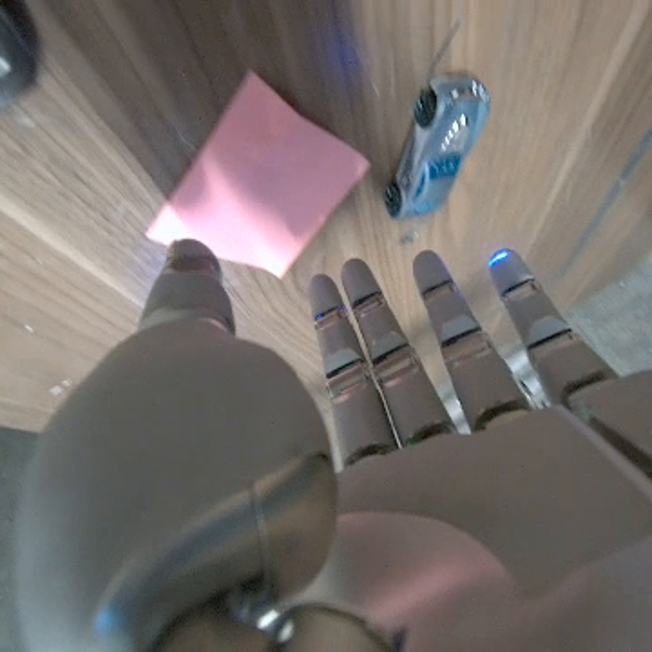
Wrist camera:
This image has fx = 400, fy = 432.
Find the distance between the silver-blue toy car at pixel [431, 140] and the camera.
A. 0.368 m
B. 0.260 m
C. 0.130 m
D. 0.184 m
D.

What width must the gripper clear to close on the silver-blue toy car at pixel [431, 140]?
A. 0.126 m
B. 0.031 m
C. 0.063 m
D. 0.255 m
B.

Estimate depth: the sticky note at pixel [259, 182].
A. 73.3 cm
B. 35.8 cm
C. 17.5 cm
C.

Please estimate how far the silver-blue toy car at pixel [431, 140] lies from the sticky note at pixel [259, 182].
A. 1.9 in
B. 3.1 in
B.

